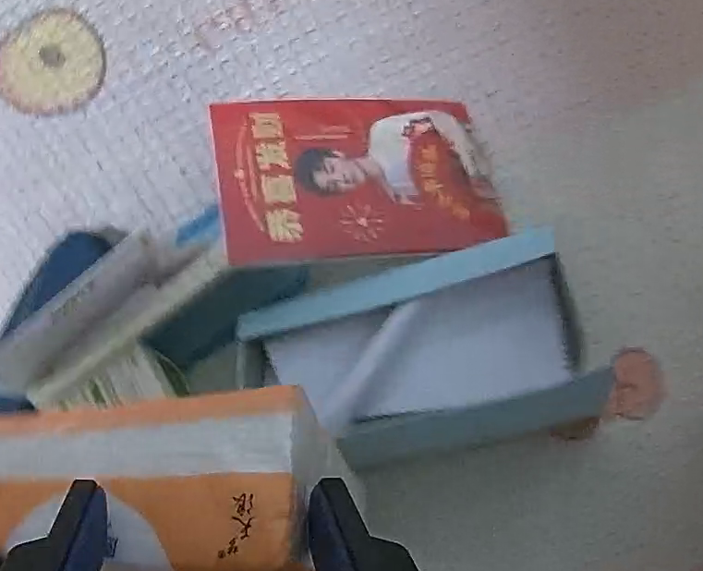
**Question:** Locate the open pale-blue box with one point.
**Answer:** [468, 349]

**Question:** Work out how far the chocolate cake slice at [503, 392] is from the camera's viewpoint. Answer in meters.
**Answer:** No chocolate cake slice in this image.

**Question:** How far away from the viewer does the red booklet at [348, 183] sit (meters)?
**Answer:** 0.269

